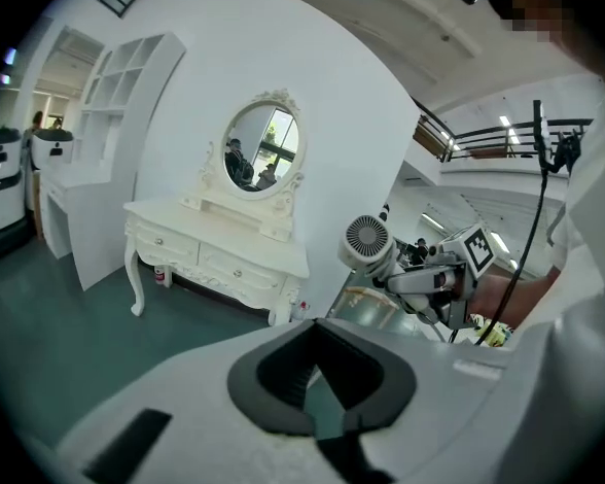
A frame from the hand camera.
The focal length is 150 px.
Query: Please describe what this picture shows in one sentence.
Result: The picture shows a white dressing table with an ornate oval mirror against a white wall, while an arm at the right extends toward a hand-held mechanical device near a white object with a round dark grille.
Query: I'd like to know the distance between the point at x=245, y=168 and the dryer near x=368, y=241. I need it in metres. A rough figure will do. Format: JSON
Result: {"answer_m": 0.97}
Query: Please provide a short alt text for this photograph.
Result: A wide-angle view of a white room with furniture along the wall and a gripper in the foreground.
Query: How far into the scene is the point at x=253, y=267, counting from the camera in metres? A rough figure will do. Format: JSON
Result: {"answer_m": 0.65}
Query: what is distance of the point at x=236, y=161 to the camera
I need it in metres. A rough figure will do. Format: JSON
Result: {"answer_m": 0.90}
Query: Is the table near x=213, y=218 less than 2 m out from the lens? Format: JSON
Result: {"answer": true}
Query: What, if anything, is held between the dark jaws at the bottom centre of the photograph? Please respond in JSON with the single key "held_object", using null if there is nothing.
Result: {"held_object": null}
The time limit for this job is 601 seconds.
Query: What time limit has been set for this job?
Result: 601 seconds
